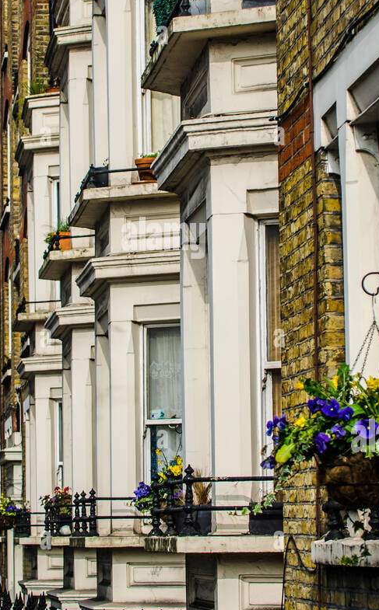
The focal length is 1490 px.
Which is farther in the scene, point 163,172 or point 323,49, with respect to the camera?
point 163,172

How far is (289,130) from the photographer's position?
815cm

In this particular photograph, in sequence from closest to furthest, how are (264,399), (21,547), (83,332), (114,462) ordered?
(264,399) < (114,462) < (83,332) < (21,547)

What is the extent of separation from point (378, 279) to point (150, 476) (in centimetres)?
724

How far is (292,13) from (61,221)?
465 inches

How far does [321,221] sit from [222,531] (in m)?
3.10

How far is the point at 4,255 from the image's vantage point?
3323 centimetres

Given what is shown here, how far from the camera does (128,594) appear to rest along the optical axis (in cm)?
1422

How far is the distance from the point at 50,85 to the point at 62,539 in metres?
9.69

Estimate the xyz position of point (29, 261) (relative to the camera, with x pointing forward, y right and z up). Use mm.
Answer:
(25056, -2689, 734)

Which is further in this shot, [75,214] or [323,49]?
[75,214]

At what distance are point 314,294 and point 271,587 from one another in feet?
9.51

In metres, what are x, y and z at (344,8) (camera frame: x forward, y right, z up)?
(7.03, 0.73, 1.41)

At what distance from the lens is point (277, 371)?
31.7ft

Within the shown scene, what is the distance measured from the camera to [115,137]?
14108 mm

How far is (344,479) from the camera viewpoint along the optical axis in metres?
5.71

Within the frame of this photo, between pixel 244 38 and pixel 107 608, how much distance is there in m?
6.21

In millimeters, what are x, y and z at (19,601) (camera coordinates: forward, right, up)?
(14465, -1644, -2879)

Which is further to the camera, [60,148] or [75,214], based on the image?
[60,148]

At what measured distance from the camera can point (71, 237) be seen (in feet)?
59.8

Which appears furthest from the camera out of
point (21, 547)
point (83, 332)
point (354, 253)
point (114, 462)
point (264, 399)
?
point (21, 547)

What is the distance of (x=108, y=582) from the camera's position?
48.1ft

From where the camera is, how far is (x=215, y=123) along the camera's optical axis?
9.80 meters
